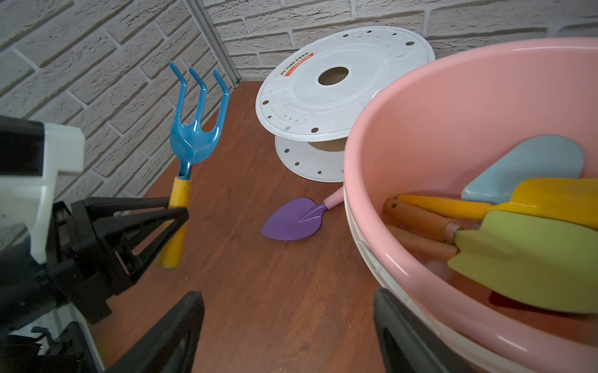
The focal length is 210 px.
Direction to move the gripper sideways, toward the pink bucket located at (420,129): right.
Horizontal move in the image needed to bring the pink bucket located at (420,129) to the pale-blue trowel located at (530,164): right.
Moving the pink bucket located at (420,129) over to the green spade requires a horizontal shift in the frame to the right.
